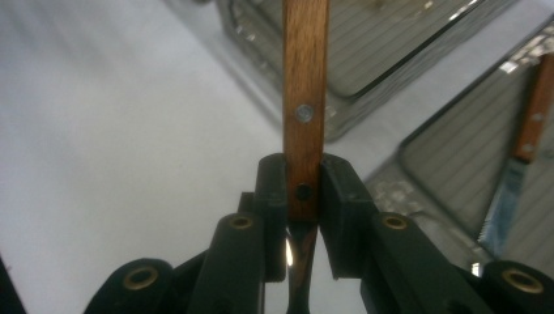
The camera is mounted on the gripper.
What's the length of the vector from the surface at (x=26, y=172) to the wooden-handled fork at pixel (x=303, y=98)?
A. 4.9 inches
B. 10.1 inches
B.
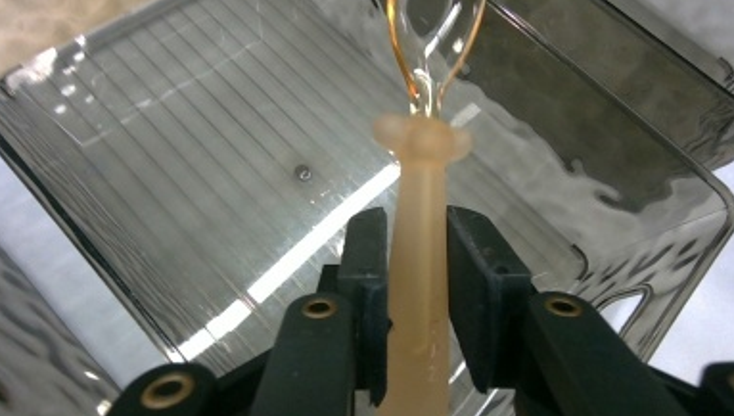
What's the length of the vector from the handle at pixel (x=416, y=271) to the bin at pixel (x=213, y=175)?
A. 9.0 inches
B. 25.8 inches
C. 15.2 inches
D. 5.3 inches
D.
